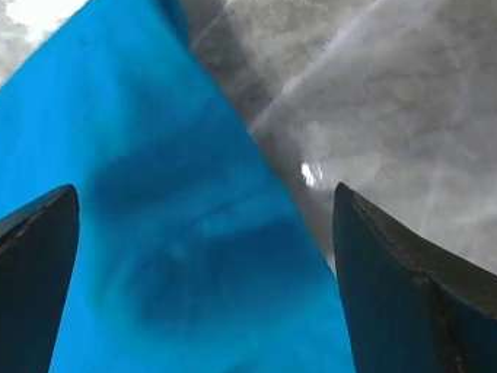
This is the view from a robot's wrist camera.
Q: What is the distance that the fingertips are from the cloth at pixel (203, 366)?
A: 67 millimeters
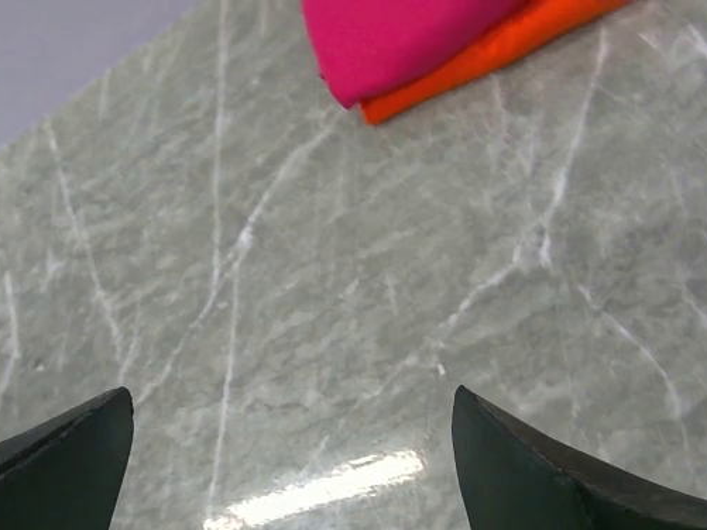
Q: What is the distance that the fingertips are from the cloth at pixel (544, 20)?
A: 317 millimeters
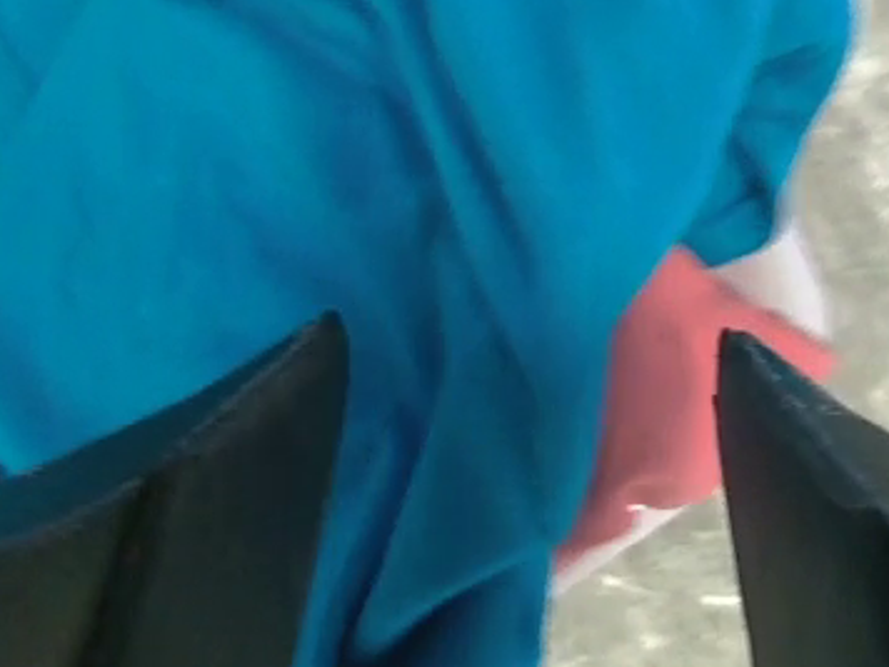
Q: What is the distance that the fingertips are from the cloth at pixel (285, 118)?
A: 106 millimeters
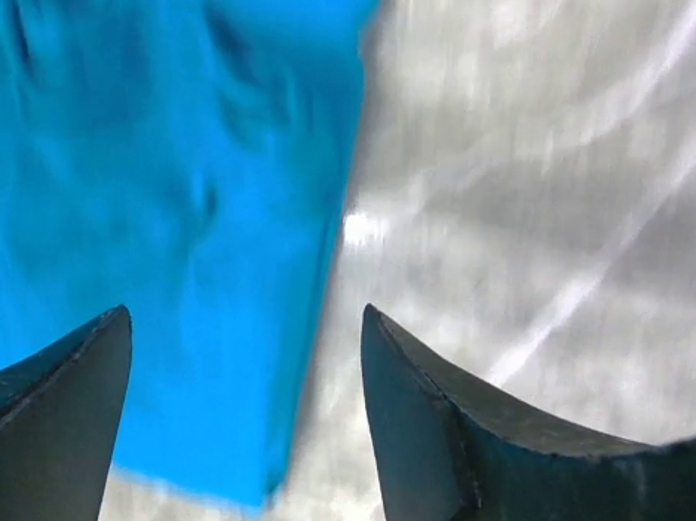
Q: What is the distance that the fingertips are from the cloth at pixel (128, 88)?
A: 105 millimeters
